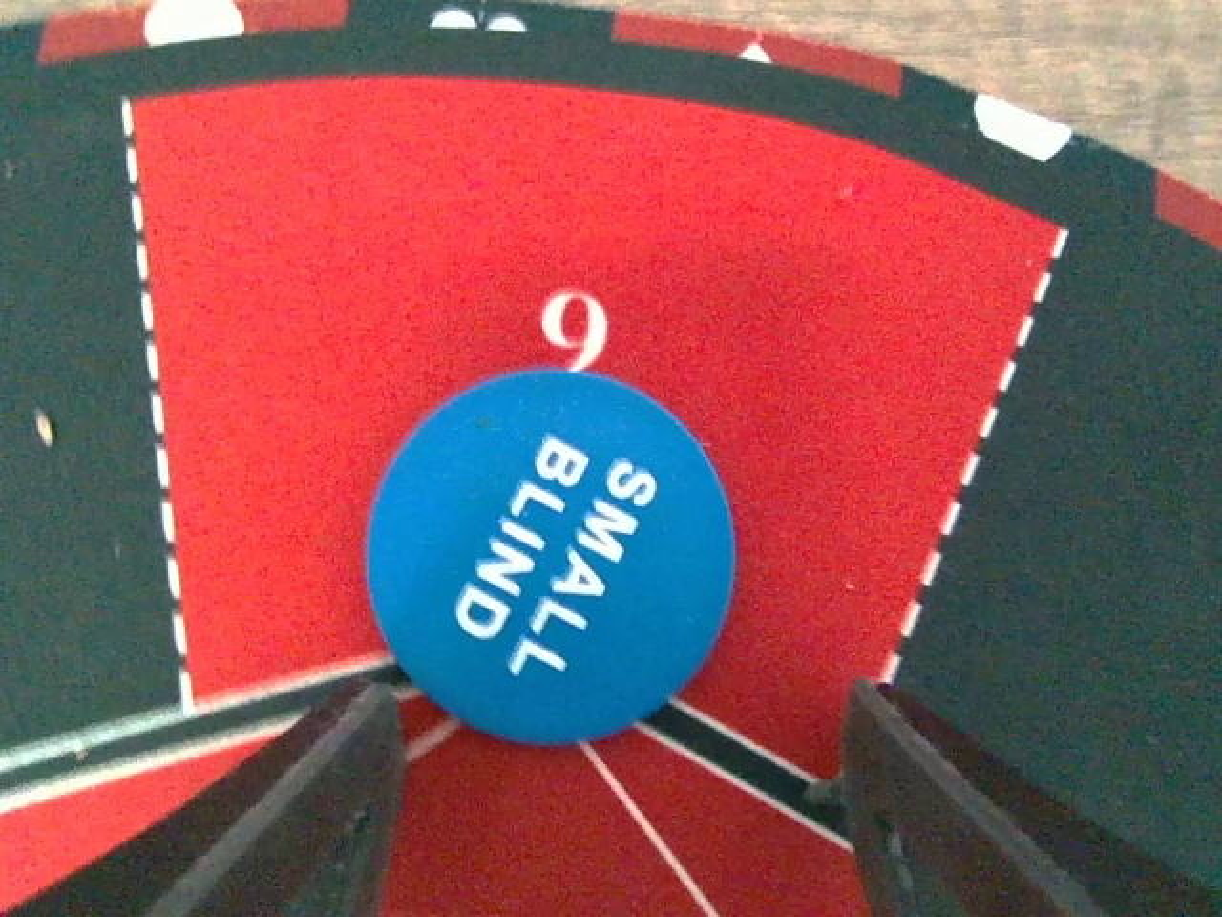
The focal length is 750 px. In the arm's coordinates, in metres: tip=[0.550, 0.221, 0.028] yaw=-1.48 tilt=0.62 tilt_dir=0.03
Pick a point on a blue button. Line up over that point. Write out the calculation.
Blue button: at (548, 558)
Spot straight below the gripper: (619, 726)
Error right in the image ≈ -0.009 m
Error up in the image ≈ 0.021 m
Image right, in the arm's axes = (cos(yaw), sin(yaw)) = (cos(-1.48), sin(-1.48)) = (0.091, -0.996)
Image up, in the arm's axes = (-sin(yaw), cos(yaw)) = (0.996, 0.091)
Move = error right * image right + error up * image up = -0.009 * (0.091, -0.996) + 0.021 * (0.996, 0.091) = (0.020, 0.011) m
New position = tip + move = (0.550, 0.221) + (0.020, 0.011) = (0.570, 0.232) m
Length of the move = sqrt(0.020^2 + 0.011^2) = 0.023 m
Lined up already (within 0.02 m)? 0.023 >= 0.02, so no
